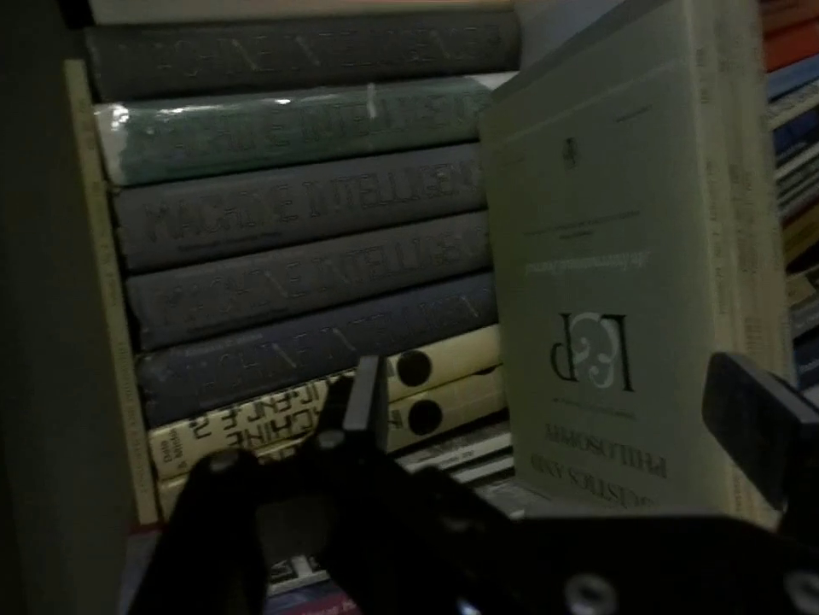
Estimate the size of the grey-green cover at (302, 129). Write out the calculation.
Real span ≈ 21.2 cm
Edges: (101, 145), (477, 116)
Apparent span = √((477 - 101)² + (145 - 116)²) = 377 px
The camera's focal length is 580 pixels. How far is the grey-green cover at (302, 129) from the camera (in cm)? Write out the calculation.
Depth = focal length · real span / apparent span = 580 · 21.2 / 377 = 32.6 cm
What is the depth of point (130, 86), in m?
0.299
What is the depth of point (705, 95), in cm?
22.8
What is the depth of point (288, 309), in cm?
33.2
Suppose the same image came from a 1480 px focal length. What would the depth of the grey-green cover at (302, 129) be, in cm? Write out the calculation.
Depth = focal length · real span / apparent span = 1480 · 21.2 / 377 = 83.2 cm
